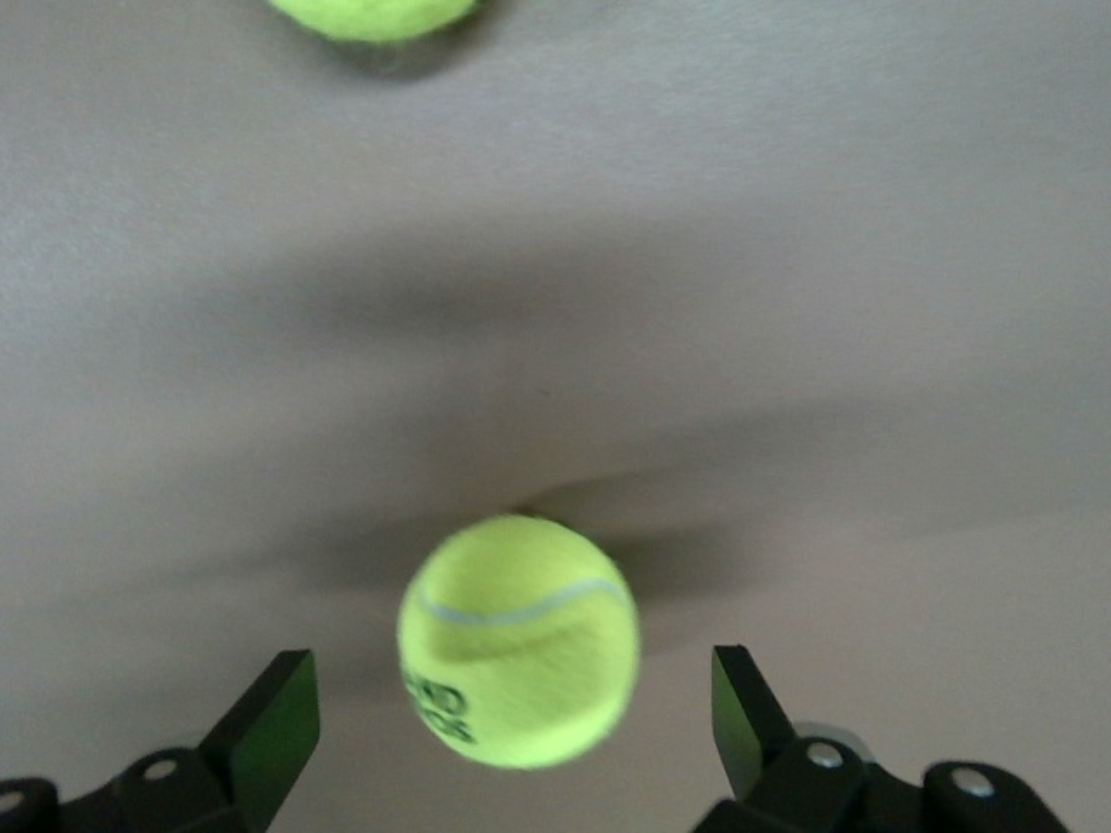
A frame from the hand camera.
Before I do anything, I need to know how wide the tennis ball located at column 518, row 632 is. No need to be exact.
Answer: Approximately 6 centimeters.
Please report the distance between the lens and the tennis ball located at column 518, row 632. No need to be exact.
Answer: Approximately 16 centimeters.
